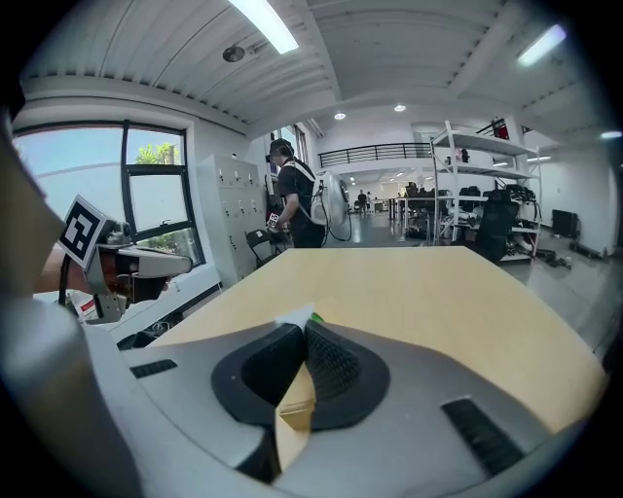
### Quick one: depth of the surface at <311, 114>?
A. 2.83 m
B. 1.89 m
B.

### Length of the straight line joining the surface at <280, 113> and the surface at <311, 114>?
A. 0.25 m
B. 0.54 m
B.

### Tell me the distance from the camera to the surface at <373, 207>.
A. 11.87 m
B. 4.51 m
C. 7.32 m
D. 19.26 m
B.

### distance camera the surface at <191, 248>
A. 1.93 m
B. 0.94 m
A.

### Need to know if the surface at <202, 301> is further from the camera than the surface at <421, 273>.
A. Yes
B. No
A.

